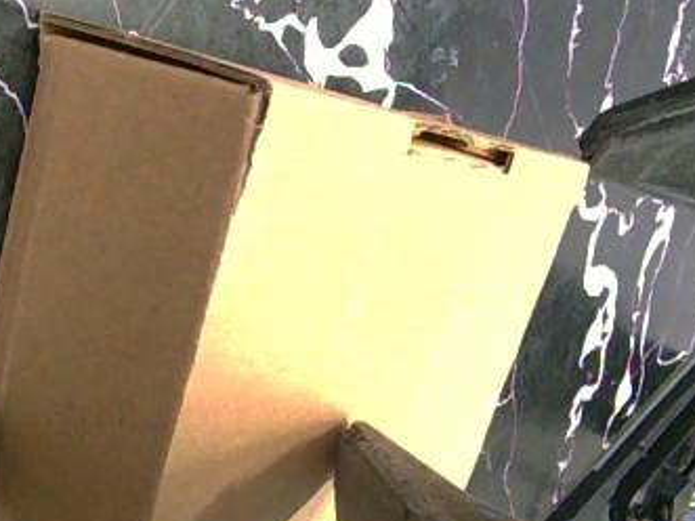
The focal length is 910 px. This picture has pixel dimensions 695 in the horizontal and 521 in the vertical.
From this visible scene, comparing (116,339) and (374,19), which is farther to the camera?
(374,19)

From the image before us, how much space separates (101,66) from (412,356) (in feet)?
0.227

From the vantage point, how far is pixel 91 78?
123mm

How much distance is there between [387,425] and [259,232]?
5.7 centimetres

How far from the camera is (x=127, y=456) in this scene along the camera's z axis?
0.117m

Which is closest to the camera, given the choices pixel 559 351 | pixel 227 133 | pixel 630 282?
pixel 227 133

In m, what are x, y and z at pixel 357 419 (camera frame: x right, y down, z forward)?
(0.001, 0.026, 0.148)

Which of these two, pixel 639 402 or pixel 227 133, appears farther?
pixel 639 402

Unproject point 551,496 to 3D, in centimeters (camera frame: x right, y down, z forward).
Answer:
(8.2, 9.7, 38.8)

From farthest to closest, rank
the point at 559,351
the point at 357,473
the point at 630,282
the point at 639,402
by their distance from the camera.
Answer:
1. the point at 639,402
2. the point at 630,282
3. the point at 559,351
4. the point at 357,473

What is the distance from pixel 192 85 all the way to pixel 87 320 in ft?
0.119

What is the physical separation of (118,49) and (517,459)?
0.259 metres

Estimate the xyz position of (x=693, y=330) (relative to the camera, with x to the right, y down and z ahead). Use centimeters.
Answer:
(15.6, 3.4, 45.3)

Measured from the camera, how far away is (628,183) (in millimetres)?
235

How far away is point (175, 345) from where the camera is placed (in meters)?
0.112

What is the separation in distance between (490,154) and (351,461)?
0.054 m

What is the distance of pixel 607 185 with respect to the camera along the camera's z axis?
32.1 centimetres

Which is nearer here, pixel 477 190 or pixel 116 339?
pixel 116 339

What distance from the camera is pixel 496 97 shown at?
248mm

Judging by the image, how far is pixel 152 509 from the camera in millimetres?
115

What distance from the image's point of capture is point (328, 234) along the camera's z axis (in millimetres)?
123

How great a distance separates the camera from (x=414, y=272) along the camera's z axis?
144 millimetres

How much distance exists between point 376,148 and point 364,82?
81mm
